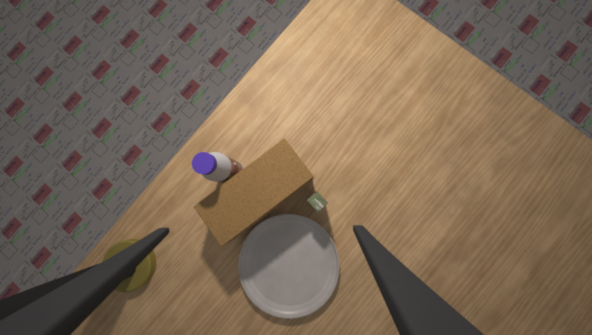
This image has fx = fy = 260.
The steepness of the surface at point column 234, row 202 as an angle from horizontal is 0 degrees.
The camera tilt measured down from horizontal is 84 degrees.
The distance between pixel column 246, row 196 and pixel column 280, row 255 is 145 millimeters.
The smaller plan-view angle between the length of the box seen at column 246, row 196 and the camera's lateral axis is 37 degrees.
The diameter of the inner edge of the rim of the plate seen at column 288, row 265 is 172 millimeters.
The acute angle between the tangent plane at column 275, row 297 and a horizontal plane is 0 degrees.
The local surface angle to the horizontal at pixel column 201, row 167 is 0 degrees.
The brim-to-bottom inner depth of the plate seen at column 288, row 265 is 13 millimeters.
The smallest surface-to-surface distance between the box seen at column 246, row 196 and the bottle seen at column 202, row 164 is 6 millimeters.
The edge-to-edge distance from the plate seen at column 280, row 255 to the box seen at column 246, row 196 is 5 millimeters.
